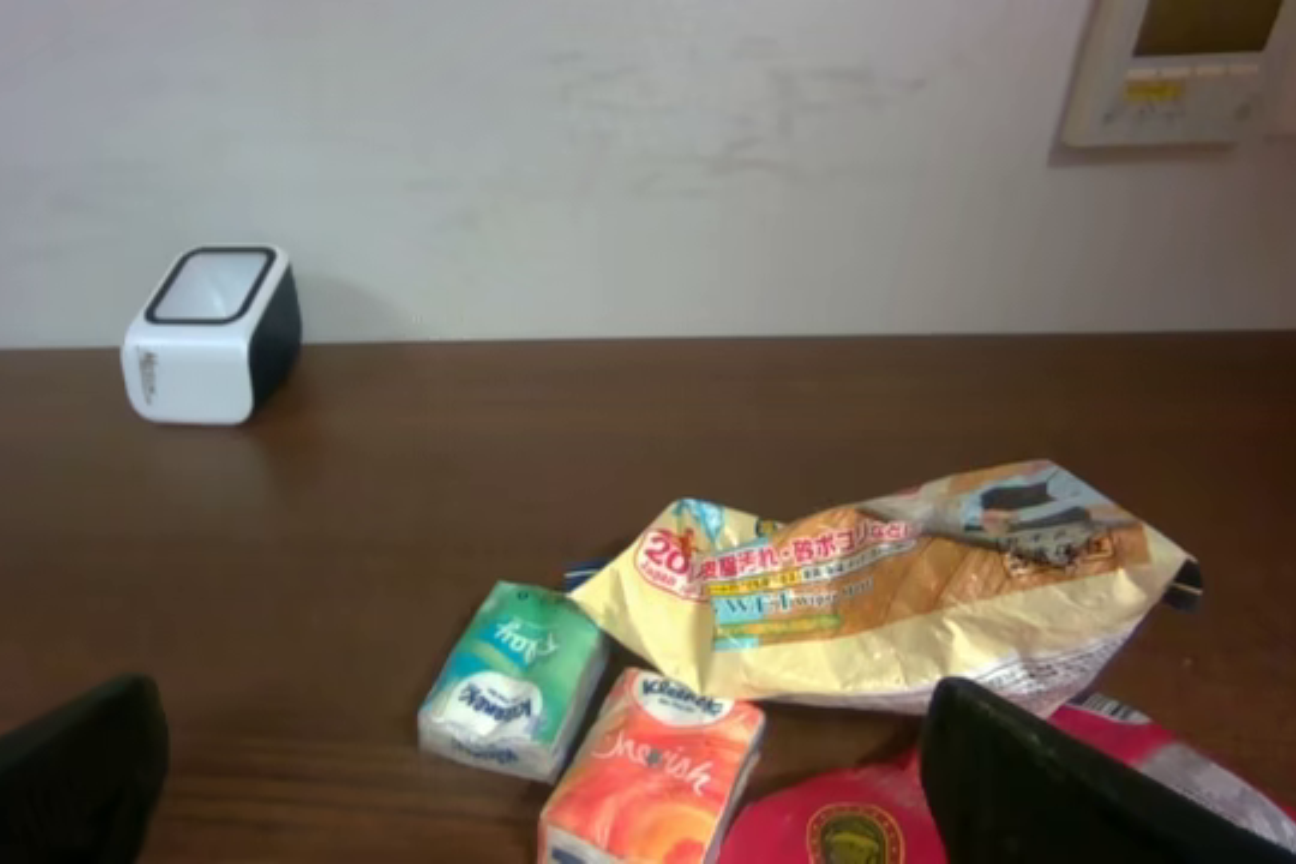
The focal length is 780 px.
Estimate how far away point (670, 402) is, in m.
0.529
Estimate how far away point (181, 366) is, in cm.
50.5
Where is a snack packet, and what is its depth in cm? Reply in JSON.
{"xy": [987, 577], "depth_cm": 21.8}
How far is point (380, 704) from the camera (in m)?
0.311
